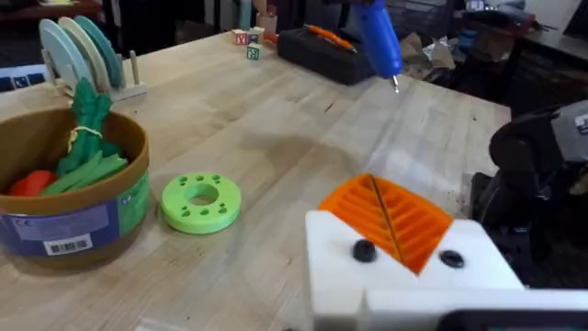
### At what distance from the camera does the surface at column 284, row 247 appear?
361 millimeters

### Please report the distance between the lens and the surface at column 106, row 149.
328 millimeters

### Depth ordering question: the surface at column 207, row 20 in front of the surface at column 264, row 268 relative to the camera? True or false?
false

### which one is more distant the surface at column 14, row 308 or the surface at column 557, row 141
the surface at column 557, row 141

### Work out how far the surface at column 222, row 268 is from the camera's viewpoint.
328 millimeters

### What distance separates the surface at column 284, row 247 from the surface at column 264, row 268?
36 millimeters

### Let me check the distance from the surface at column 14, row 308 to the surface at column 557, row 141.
513 millimeters

